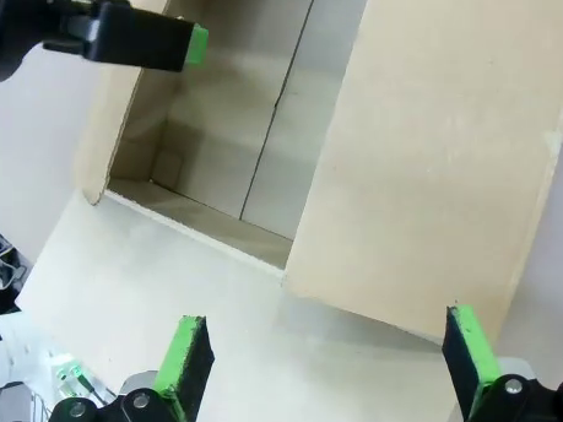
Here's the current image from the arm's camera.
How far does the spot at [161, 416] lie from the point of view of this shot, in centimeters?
9.0 cm, roughly.
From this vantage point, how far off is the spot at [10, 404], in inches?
It's 80.8 in away.
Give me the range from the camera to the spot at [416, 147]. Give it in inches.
Roughly 8.4 in from the viewpoint.
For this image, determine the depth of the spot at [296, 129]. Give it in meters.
Its depth is about 0.379 m.
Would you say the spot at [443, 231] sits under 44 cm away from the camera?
yes
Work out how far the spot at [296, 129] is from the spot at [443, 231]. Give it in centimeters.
Looks like 19.6 cm.
